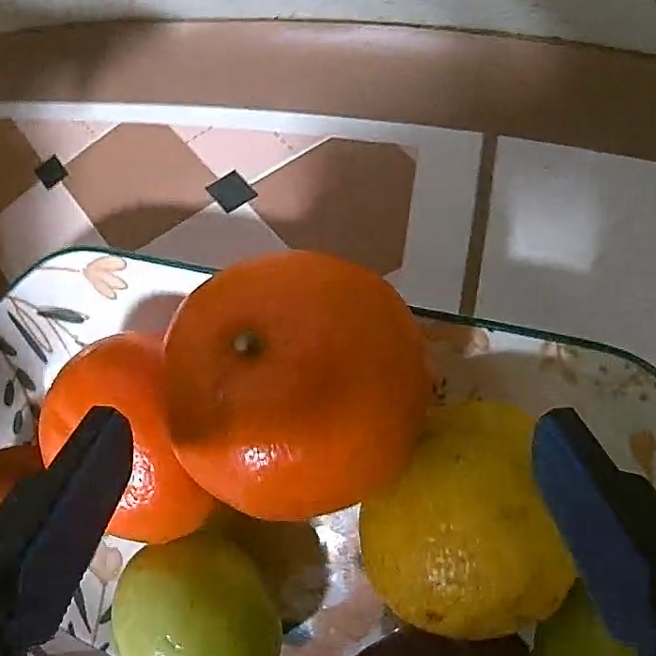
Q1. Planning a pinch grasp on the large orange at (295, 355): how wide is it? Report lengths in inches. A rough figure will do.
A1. Looks like 2 inches.

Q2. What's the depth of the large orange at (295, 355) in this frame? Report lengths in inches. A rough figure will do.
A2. It's 4 inches away.

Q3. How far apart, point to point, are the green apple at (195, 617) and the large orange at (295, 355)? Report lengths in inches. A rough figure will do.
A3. approx 4 inches

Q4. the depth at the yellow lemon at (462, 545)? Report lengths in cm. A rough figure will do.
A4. Estimated at 11 centimeters.

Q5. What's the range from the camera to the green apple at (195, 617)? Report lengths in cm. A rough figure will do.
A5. Roughly 14 centimeters from the viewpoint.

